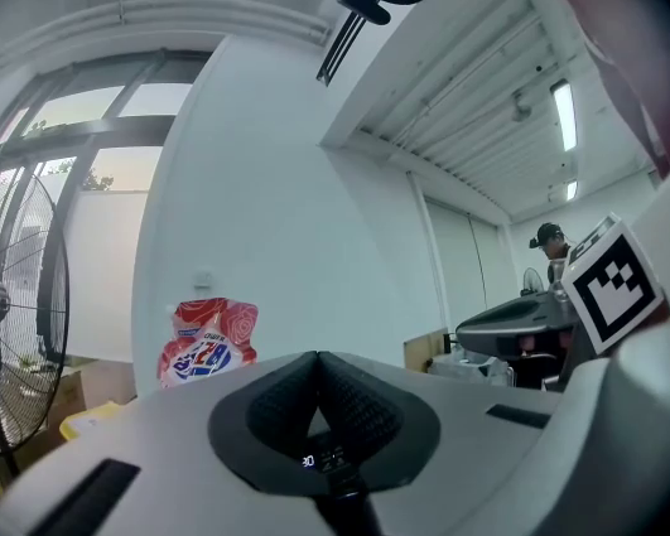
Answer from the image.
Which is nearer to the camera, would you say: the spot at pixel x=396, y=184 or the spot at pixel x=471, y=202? Pretty sure it's the spot at pixel x=396, y=184.
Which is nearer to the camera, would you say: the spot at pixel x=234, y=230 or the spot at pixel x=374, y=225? Pretty sure it's the spot at pixel x=234, y=230.
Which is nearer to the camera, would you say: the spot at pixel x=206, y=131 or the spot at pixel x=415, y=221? Pretty sure it's the spot at pixel x=206, y=131.
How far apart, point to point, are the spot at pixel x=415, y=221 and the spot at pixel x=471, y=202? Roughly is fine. It comes to 2.1 m.
